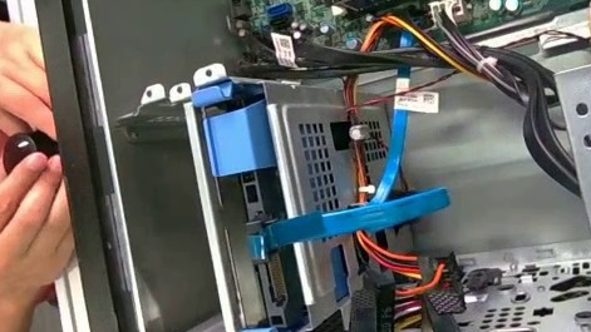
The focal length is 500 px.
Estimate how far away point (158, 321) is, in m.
0.241
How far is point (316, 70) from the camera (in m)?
0.288
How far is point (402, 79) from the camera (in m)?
0.285
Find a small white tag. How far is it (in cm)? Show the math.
Position in the image: (284, 41)
Edge pixels: (280, 34), (289, 67)
Span in the image = √((289 - 280)² + (67 - 34)²) = 34 px
Real span ≈ 2.0 cm
Distance from the camera = focal length × real span / span in the image = 500 × 2.0 / 34 = 29.4 cm
